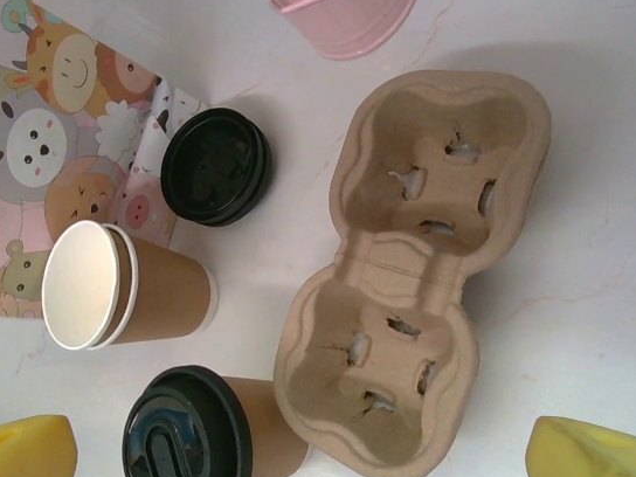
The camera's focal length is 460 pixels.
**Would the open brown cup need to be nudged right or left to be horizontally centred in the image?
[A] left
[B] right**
B

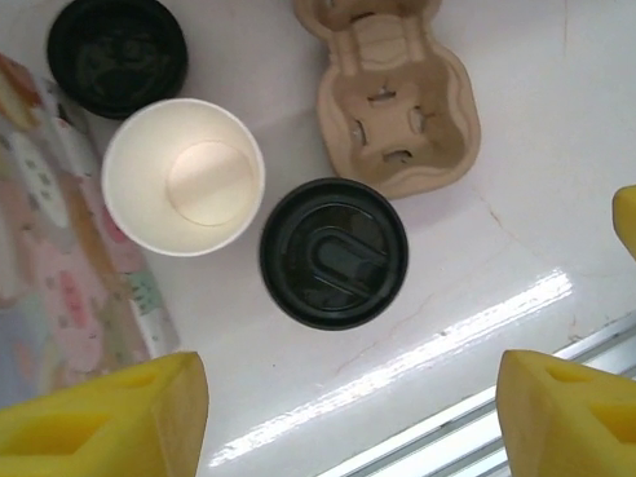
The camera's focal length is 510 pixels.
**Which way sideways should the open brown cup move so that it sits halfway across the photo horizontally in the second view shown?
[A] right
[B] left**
A

